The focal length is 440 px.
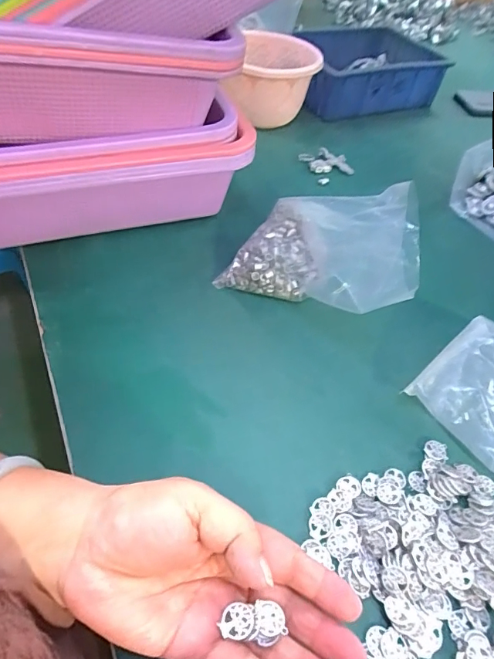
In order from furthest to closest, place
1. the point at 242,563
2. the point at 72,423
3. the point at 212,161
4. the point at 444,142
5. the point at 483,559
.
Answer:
the point at 444,142 → the point at 212,161 → the point at 72,423 → the point at 483,559 → the point at 242,563

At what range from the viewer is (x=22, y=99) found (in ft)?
1.072

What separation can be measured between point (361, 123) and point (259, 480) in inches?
23.44

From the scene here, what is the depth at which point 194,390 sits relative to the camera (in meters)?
0.344

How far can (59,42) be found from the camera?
0.293m

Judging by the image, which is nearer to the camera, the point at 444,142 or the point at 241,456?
the point at 241,456

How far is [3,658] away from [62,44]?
340 mm

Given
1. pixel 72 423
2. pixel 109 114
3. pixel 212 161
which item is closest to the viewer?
pixel 72 423

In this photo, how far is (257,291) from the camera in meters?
0.408

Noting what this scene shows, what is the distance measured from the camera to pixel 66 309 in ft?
1.248

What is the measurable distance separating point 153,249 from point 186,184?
0.076 meters

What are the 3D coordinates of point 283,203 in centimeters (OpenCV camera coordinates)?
(3.7, -12.6, 43.8)

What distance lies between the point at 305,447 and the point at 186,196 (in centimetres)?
26.3

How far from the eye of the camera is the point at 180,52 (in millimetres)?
323

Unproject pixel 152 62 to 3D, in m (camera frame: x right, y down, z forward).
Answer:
(-0.070, -0.198, 0.326)

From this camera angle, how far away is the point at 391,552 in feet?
0.863

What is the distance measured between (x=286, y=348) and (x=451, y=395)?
0.438ft

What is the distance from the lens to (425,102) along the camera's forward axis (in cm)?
72.9

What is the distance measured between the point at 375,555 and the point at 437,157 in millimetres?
568

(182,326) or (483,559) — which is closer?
(483,559)

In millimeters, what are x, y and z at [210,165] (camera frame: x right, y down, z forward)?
(-33, -149, 399)

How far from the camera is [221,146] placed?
400mm
